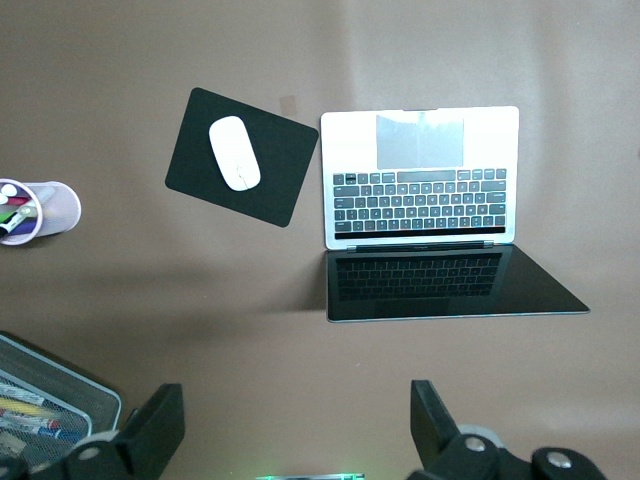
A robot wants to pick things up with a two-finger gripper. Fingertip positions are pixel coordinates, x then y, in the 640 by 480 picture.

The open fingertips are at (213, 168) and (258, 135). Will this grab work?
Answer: Yes

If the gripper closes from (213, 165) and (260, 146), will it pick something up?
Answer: Yes

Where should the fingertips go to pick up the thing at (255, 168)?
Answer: [[213, 161], [259, 146]]

